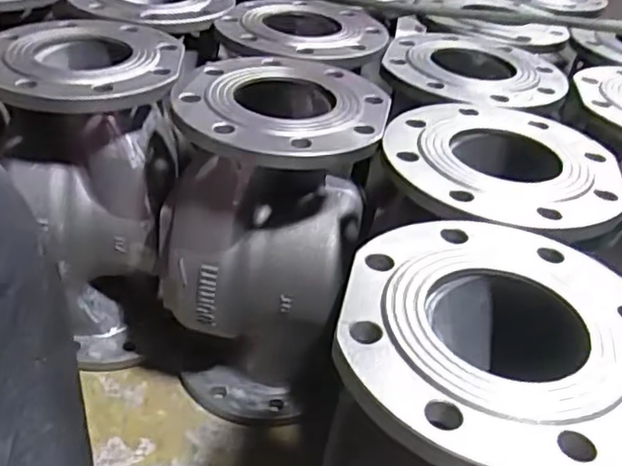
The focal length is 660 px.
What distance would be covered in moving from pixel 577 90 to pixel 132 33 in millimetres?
495

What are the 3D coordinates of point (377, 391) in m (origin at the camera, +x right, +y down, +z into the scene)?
(0.035, 0.084, 0.350)

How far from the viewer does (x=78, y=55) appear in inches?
26.75

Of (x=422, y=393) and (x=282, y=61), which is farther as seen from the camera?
(x=282, y=61)

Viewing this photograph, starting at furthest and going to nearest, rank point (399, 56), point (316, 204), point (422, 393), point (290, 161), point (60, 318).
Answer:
point (399, 56), point (316, 204), point (290, 161), point (60, 318), point (422, 393)

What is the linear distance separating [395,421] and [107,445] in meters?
0.500

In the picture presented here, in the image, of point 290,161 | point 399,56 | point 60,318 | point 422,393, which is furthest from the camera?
point 399,56

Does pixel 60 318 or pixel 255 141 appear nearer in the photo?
pixel 60 318

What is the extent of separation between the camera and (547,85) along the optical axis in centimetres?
71.1

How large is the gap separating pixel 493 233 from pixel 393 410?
0.608ft

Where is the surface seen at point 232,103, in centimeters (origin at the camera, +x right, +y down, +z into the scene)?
(-7.3, -11.9, 60.8)

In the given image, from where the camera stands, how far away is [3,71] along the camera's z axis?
637 mm

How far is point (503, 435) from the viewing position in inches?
13.21

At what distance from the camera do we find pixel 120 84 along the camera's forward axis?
627mm

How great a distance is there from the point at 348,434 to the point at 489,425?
5.64 inches

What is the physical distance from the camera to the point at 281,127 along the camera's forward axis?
0.584 metres

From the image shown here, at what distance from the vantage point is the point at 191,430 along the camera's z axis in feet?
2.478

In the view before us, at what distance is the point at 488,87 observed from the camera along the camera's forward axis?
68.3cm

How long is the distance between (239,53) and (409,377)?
481 mm

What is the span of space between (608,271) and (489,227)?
8.5cm

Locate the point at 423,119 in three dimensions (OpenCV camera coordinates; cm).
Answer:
(10.7, -10.8, 62.5)

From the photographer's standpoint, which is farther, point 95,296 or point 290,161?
point 95,296

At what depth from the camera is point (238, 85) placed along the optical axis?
0.658m
